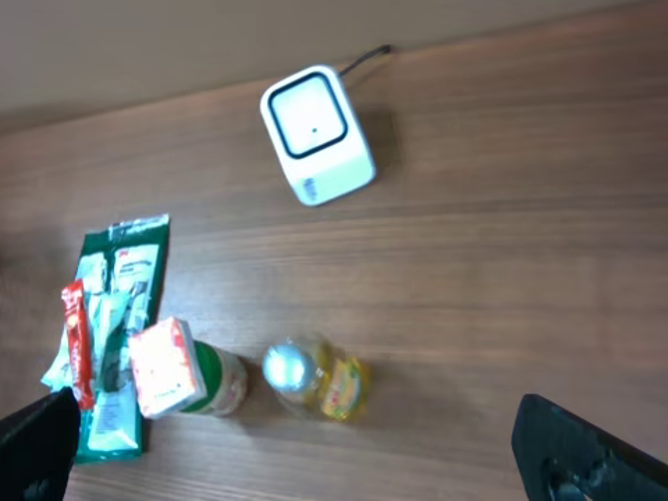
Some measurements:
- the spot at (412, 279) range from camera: 46.1 centimeters
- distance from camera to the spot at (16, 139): 72.9 centimeters
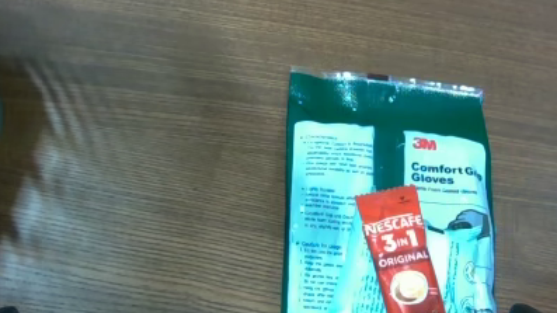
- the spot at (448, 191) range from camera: 28.5 centimeters
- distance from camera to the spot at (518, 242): 29.8 centimeters
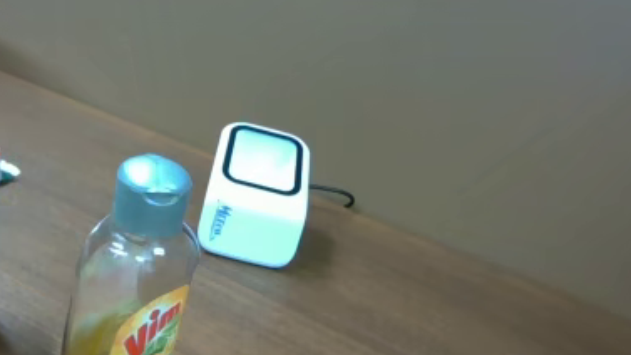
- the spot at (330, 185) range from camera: 65.3 centimeters
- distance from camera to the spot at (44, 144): 56.1 centimeters
